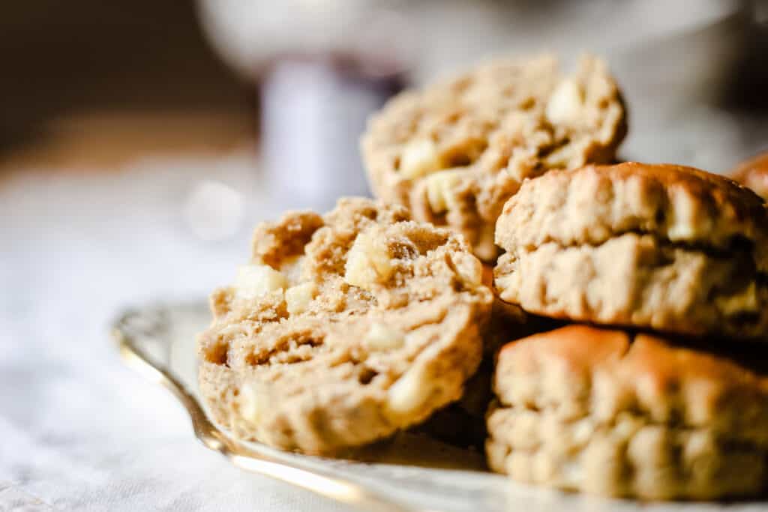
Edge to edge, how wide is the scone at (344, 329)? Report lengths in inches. Probably around 2.4 in.
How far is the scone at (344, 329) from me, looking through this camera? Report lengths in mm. Roughly 211 mm.
